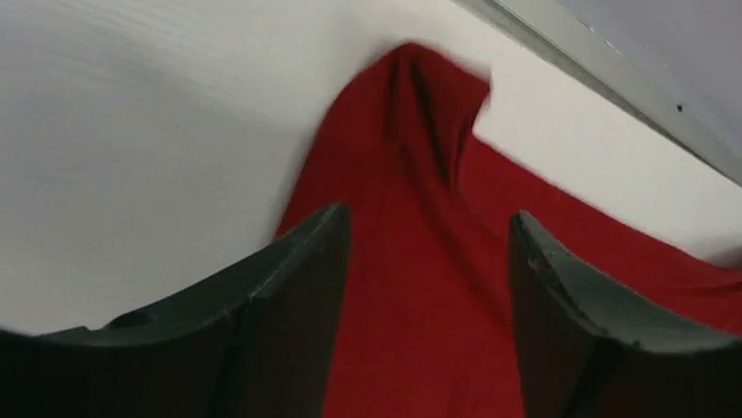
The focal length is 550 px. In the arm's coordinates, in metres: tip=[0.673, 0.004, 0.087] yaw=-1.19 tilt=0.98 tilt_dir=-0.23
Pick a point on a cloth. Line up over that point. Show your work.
Cloth: pixel (424, 410)
Where the gripper would land: (314, 184)
Offset right in the image ~ 0.053 m
Offset up in the image ~ -0.112 m
Image right, in the arm's axes = (cos(yaw), sin(yaw)) = (cos(-1.19), sin(-1.19)) = (0.372, -0.928)
Image up, in the arm's axes = (-sin(yaw), cos(yaw)) = (0.928, 0.372)
Move = offset right * image right + offset up * image up = 0.053 * (0.372, -0.928) + (-0.112) * (0.928, 0.372) = (-0.084, -0.091) m
New position = tip + move = (0.673, 0.004) + (-0.084, -0.091) = (0.589, -0.087) m
Length of the move = sqrt((-0.084)**2 + (-0.091)**2) = 0.124 m
Lined up to begin with (within 0.02 m)? 0.124 >= 0.02, so no
